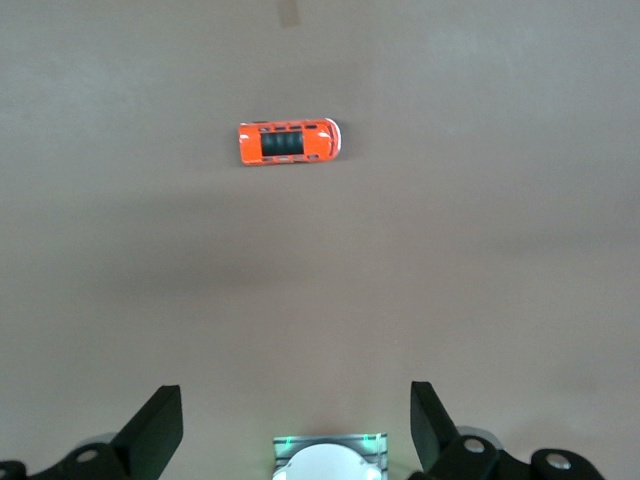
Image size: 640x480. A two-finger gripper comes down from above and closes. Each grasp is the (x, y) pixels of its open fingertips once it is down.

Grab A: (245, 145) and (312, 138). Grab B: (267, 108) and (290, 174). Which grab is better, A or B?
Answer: B

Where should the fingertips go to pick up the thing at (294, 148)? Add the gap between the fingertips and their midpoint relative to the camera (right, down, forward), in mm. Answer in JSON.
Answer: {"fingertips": [[289, 112], [293, 167]], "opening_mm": 67, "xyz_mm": [-39, -129, 482]}

